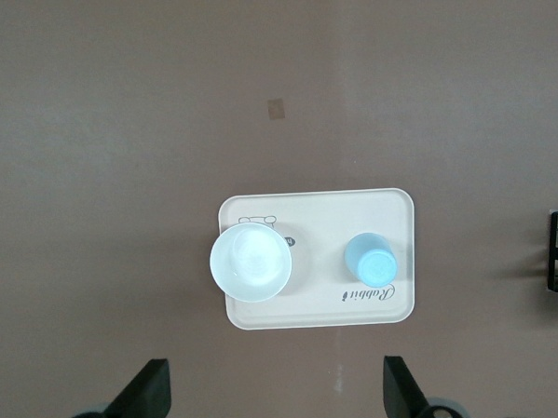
[request] To push the light blue cup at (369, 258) off the nearer of the photo's left and right edges, which side of it do I poke, right or left?
[reply] Left.
[request] Pulling the light blue cup to centre it in the picture: is the trailing edge its left or right side?
[reply] Right.
